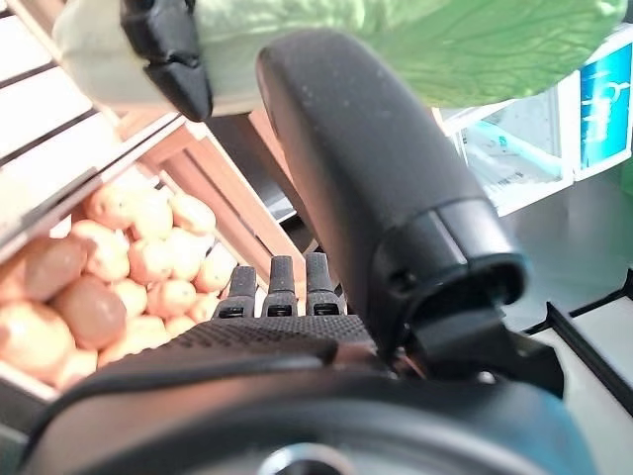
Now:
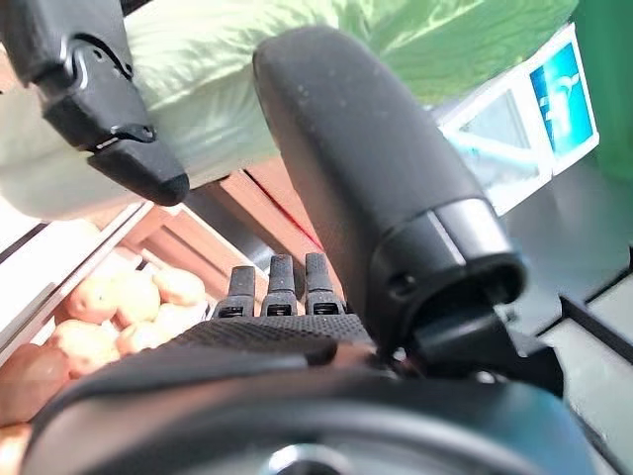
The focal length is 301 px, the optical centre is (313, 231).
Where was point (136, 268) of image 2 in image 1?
[154, 187]
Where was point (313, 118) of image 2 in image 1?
on the gripper
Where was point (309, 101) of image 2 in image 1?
moved
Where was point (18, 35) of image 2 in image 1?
out of view
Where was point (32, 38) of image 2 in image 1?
out of view
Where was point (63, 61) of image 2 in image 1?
out of view
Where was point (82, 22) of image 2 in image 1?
out of view
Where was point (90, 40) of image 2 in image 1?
out of view
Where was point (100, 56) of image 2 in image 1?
out of view
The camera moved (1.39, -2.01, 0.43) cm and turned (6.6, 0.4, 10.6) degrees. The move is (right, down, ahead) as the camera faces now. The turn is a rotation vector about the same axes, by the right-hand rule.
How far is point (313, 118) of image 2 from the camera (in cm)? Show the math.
Same point in image 1: it moves with the camera, so can't triangulate
Depth by eye ≈ 7.4 cm
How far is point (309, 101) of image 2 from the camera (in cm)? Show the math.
Same point in image 1: it moved, so can't triangulate
Depth by eye ≈ 7.6 cm
